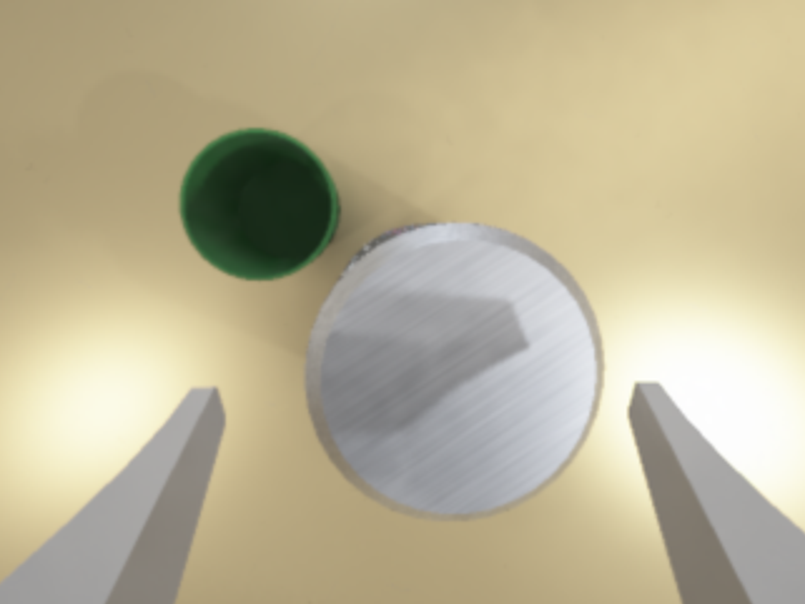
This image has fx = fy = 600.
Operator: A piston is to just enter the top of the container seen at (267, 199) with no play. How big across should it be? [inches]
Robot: ~1.7 inches.
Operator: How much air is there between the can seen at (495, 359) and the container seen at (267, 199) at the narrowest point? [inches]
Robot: ~0.3 inches.
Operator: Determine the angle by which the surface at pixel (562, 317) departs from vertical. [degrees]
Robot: ~90 degrees.
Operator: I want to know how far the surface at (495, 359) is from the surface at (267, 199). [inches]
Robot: ~5.2 inches.
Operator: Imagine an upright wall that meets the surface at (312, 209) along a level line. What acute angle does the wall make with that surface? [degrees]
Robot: ~90 degrees.
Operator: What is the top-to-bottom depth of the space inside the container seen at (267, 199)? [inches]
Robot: ~2.4 inches.
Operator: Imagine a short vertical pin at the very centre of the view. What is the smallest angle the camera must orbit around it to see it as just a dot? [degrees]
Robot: ~8 degrees.
